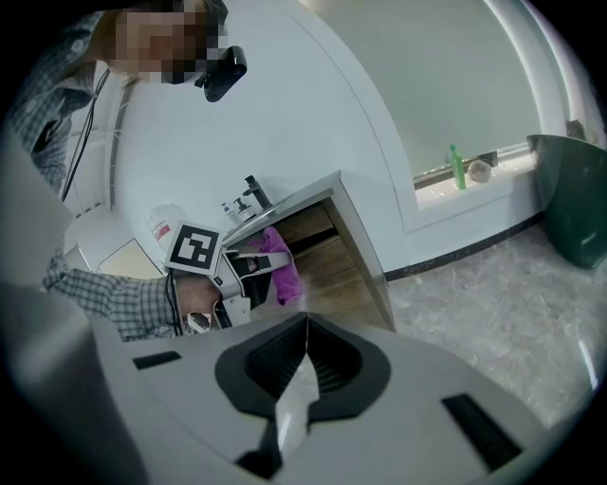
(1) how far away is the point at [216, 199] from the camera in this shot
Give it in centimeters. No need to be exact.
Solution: 84 cm
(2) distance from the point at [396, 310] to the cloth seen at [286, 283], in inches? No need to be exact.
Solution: 30 in
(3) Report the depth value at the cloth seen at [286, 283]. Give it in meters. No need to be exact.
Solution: 0.25 m
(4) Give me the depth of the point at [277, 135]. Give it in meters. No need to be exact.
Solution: 0.58 m
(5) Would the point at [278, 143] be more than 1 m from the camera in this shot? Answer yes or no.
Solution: no
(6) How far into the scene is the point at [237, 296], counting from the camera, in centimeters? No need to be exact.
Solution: 17 cm
